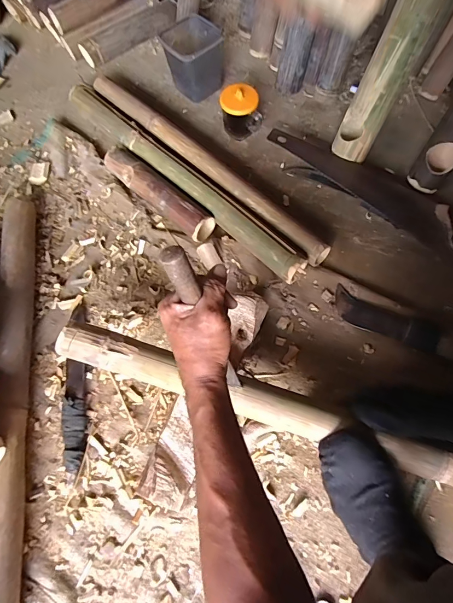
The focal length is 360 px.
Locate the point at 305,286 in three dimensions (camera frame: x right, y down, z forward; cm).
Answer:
(14.3, -2.9, 65.3)

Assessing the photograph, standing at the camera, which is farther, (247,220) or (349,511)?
(247,220)

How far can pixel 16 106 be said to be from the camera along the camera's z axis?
85.5 cm

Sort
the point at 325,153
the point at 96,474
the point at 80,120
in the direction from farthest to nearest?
the point at 80,120, the point at 325,153, the point at 96,474

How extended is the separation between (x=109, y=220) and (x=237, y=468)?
1.829 ft

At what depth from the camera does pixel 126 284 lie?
0.677 metres

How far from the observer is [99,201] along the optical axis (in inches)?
29.10

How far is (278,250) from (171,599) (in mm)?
520

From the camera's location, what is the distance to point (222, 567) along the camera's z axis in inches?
11.14

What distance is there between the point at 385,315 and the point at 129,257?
475 millimetres

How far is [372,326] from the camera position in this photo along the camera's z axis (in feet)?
2.017

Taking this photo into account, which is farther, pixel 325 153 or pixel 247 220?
pixel 325 153

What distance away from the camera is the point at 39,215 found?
0.740m

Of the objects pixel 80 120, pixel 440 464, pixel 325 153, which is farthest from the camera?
pixel 80 120

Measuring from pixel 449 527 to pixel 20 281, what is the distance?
29.69 inches

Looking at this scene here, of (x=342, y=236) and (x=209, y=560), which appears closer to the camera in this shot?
(x=209, y=560)

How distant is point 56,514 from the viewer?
54.8 centimetres

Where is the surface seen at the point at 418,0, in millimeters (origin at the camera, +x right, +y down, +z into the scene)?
(281, -443, 502)

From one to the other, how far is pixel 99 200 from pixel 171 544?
23.98 inches

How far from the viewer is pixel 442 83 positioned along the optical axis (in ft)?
2.685

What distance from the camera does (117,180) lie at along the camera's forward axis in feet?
2.448

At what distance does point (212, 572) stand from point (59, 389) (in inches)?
16.52

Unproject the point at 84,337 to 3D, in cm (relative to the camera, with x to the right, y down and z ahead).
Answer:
(-20.1, 5.0, 53.0)
